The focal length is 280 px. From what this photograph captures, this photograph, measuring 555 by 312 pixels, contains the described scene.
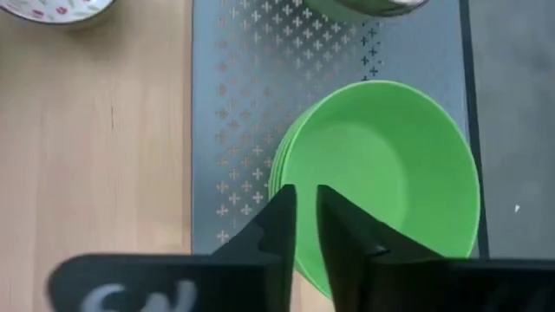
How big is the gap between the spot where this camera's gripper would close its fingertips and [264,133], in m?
0.10

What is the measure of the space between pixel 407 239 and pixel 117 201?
1.042 ft

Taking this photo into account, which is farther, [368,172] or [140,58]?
[140,58]

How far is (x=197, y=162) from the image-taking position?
0.599 ft

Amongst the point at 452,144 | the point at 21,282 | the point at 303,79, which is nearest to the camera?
the point at 452,144

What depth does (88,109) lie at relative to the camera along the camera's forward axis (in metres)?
0.30

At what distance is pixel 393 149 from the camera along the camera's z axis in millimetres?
198

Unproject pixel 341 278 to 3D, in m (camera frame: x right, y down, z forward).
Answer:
(0.018, 0.034, 0.079)

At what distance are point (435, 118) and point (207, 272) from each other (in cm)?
17.9

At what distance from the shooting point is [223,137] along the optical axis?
18.9 centimetres

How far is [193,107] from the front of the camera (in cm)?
18.5

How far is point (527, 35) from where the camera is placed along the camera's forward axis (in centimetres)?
169.1

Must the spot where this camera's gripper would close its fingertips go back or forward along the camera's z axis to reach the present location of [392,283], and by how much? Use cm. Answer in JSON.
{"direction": "back", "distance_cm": 5.7}

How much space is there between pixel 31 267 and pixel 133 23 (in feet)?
0.91

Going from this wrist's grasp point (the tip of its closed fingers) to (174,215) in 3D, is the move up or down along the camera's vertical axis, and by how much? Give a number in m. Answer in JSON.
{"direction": "down", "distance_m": 0.048}

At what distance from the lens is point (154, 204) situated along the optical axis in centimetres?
31.6

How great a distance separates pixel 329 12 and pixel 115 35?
256 mm

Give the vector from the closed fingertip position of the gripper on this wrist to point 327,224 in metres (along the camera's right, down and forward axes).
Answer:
(0.005, 0.003, -0.020)

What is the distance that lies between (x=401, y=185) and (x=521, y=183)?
1848 millimetres

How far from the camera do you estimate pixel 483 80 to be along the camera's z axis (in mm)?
1538

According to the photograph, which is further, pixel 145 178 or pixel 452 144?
pixel 145 178

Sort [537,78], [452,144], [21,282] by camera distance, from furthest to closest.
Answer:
[537,78] → [21,282] → [452,144]

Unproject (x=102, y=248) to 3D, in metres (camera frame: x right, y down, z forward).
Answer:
(-0.186, 0.097, 0.298)

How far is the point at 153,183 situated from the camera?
318 millimetres

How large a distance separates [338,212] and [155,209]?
28.5 cm

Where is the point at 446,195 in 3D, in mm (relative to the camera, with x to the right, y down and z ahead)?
(110, 25, 182)

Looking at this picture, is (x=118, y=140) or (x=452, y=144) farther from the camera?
(x=118, y=140)
